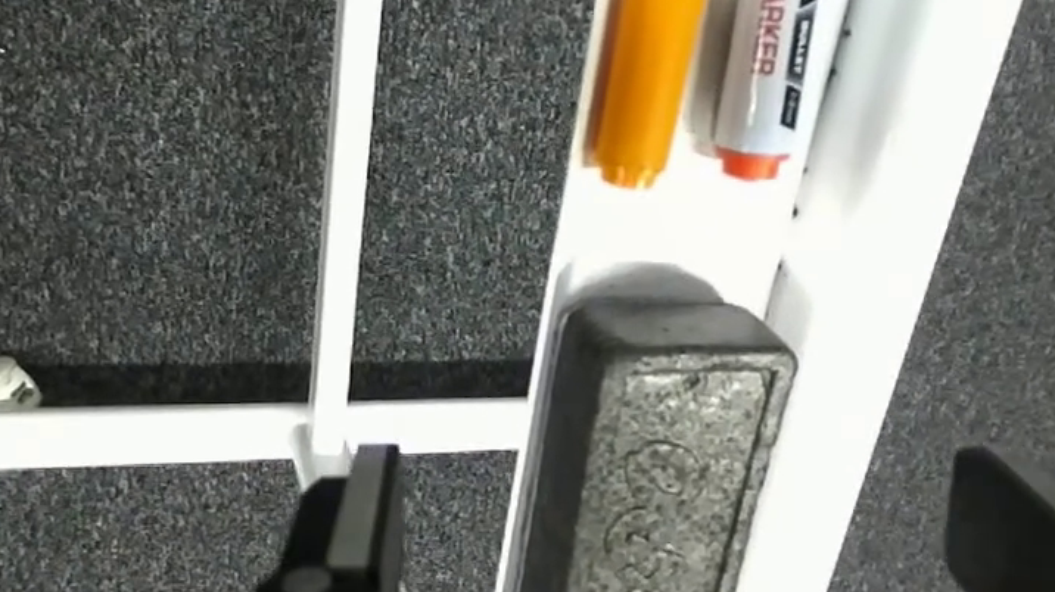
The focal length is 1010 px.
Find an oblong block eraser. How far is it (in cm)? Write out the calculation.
Location: (665, 505)
Edge pixels: (526, 459), (749, 521)
Span in pixels = √((749 − 526)² + (521 − 459)²) = 231 px
Physical span ≈ 5.8 cm
Distance from the camera = focal length × physical span ÷ span in pixels = 1010 × 5.8 ÷ 231 = 25.4 cm
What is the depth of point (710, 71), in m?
0.225
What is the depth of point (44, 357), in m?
1.002
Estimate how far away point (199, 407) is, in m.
0.984
